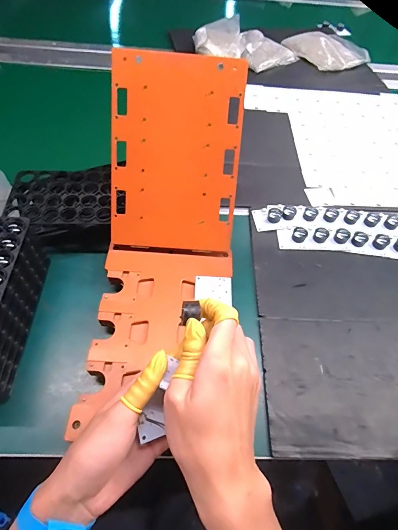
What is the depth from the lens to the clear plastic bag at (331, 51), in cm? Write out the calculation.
Opposite edges: (281, 42), (370, 61)
True size across the line of sight ~ 23.6 cm
Apparent size = sqrt((370 - 281)**2 + (61 - 42)**2) = 91 px
Focal length ~ 320 px
Depth = focal length * true size / apparent size = 320 * 23.6 / 91 = 83.0 cm
